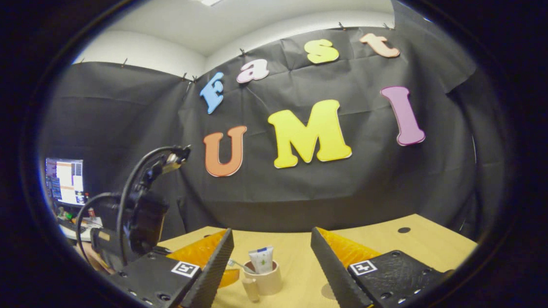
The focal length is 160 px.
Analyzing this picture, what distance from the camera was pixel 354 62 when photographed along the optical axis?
2.133 feet

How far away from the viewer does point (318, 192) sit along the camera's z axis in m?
0.64

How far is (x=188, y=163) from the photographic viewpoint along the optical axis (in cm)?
100.3

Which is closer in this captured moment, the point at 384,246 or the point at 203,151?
the point at 384,246

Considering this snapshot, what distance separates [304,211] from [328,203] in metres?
0.12

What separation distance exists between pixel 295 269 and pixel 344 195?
0.40 metres

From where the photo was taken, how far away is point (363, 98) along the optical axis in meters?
0.60

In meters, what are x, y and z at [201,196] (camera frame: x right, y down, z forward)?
(-0.468, 0.309, 0.899)

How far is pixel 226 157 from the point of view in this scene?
2.876 feet

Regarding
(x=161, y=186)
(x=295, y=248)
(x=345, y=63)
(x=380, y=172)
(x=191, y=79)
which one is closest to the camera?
(x=295, y=248)

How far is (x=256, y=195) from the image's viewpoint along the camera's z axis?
0.75 metres

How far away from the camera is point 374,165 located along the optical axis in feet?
1.78

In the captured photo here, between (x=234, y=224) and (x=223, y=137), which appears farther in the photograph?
(x=223, y=137)

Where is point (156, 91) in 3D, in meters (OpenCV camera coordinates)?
(-1.023, -0.641, 0.969)

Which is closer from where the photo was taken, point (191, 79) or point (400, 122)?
point (400, 122)

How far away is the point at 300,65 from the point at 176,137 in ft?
3.67

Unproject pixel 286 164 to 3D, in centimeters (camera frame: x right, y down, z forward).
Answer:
(5.8, 5.3, 73.3)

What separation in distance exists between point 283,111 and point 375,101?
468 millimetres

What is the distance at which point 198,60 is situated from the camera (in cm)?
166.2

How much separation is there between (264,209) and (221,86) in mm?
1006

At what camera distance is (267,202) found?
0.72 meters

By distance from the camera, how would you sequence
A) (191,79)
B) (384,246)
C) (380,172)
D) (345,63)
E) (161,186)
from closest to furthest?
1. (384,246)
2. (380,172)
3. (345,63)
4. (161,186)
5. (191,79)

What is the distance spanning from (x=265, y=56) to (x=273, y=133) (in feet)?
2.29
